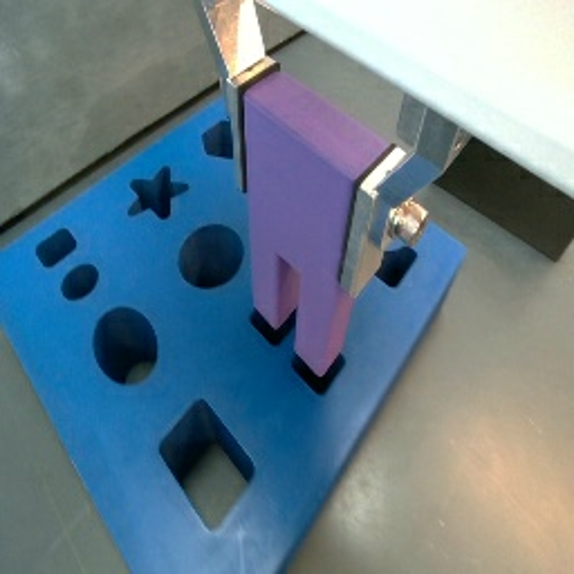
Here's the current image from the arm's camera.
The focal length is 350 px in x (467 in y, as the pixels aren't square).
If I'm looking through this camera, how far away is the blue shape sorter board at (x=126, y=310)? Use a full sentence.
The distance between the lens and the blue shape sorter board at (x=126, y=310) is 8.2 in.

